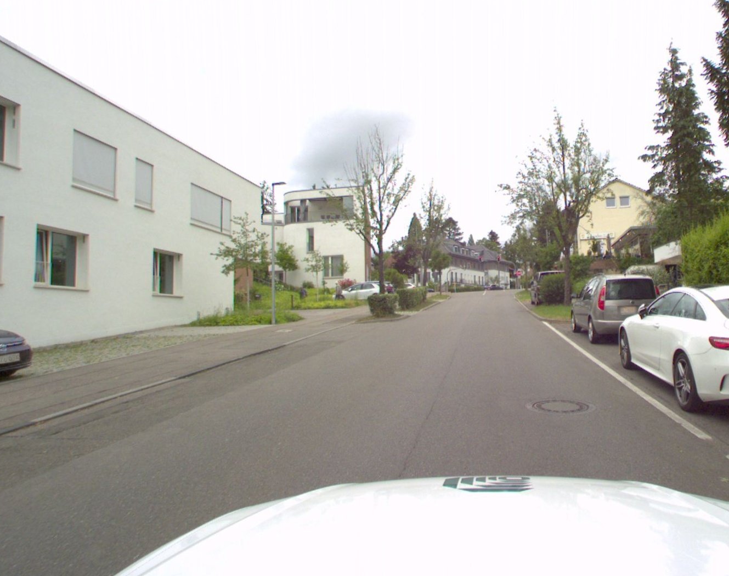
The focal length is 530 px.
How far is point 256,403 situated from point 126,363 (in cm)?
636

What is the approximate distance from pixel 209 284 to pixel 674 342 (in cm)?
2482

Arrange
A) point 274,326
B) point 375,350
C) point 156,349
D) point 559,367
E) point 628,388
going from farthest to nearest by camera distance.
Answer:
point 274,326 > point 156,349 > point 375,350 > point 559,367 > point 628,388

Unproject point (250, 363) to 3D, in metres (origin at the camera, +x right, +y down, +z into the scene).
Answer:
(-2.27, 1.59, 12.27)

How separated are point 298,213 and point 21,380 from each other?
4755 centimetres

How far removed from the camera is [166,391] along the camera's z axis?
965cm

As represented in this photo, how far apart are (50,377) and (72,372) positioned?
673mm

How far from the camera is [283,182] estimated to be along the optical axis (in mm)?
23718

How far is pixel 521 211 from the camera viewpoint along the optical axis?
926 inches

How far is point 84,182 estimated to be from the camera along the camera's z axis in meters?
20.5

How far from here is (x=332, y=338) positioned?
16629mm

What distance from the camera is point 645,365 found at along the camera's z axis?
7079 millimetres

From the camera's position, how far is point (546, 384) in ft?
24.2

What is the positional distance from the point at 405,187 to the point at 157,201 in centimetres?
1017

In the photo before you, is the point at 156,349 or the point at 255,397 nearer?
the point at 255,397

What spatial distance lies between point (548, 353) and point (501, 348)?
3.91ft

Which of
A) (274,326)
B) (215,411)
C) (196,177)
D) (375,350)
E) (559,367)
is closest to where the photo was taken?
(215,411)

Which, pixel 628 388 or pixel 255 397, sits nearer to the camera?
pixel 628 388

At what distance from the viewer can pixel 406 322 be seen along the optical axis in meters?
20.8

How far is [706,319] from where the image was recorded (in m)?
5.24

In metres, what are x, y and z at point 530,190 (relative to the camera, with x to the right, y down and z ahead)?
(7.49, -4.32, 22.82)

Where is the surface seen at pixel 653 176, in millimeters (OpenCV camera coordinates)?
(12057, -4599, 20140)
